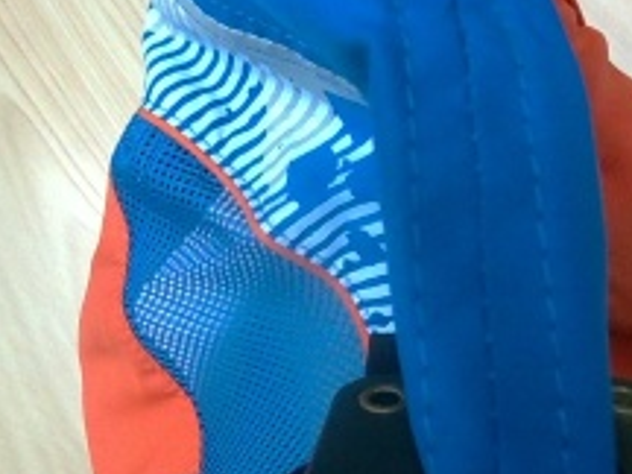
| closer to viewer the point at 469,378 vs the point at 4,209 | point at 469,378 |
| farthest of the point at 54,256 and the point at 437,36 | point at 54,256 |
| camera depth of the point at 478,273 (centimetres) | 6.8 |
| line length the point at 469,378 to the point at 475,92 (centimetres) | 3.3 |
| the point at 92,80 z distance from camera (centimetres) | 24.8 |
